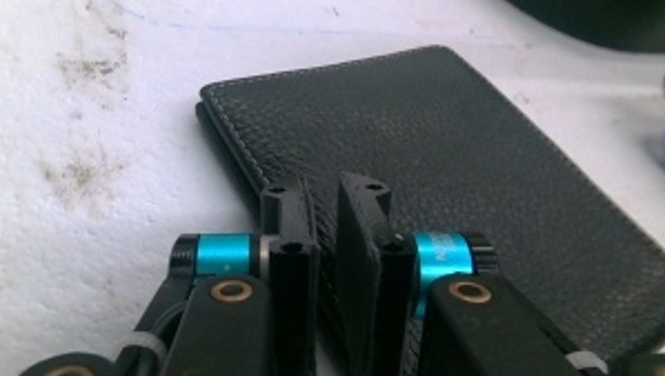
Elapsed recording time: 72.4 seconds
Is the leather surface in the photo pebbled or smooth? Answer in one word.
pebbled
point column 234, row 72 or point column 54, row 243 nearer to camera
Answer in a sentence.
Of point column 234, row 72 and point column 54, row 243, the one in front from the camera's view is point column 54, row 243.
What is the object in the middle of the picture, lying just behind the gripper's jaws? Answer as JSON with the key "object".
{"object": "black leather wallet"}
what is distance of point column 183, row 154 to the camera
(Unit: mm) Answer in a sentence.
By my estimate, point column 183, row 154 is 128 mm from the camera.
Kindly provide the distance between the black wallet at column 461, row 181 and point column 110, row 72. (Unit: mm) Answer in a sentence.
The segment joining the black wallet at column 461, row 181 and point column 110, row 72 has a length of 103 mm.
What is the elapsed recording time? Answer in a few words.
72.4 seconds
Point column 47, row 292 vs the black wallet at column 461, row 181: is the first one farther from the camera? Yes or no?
No.
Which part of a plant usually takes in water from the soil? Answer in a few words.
The roots
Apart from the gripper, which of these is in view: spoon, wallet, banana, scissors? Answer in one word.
wallet
